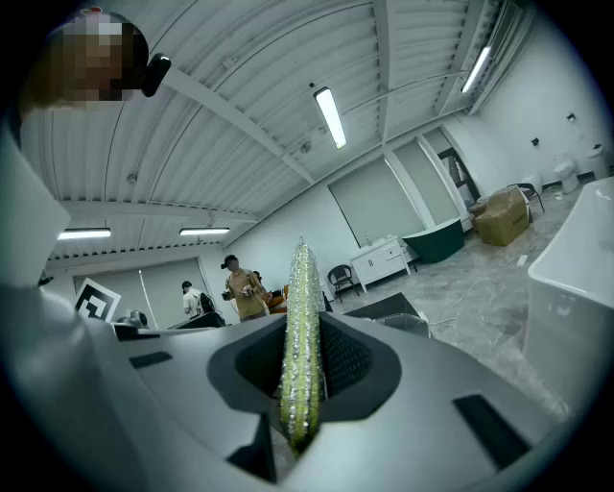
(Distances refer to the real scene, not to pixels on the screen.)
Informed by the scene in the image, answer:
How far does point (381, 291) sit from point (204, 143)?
3567mm

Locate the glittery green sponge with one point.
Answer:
(300, 327)

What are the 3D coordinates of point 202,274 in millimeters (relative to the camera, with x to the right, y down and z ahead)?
(-3213, 1004, 3855)

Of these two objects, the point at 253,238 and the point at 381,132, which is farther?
the point at 253,238

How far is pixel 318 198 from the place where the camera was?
3625 mm

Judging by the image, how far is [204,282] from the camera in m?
3.83

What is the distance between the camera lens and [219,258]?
4.53m

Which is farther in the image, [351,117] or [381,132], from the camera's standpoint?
[381,132]

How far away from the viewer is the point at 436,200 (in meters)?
2.60

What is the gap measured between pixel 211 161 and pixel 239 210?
180.4 centimetres

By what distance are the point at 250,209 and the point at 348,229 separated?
8.395 ft

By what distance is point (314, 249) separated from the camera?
12.129ft

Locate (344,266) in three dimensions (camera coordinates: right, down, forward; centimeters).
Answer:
(88.0, 57.2, 325.0)

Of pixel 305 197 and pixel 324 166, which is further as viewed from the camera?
pixel 305 197

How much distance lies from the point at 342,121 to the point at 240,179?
2069mm

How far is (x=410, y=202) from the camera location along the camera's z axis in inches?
113.80

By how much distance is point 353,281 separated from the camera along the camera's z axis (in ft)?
10.81

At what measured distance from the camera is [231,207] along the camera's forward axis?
308.2 cm
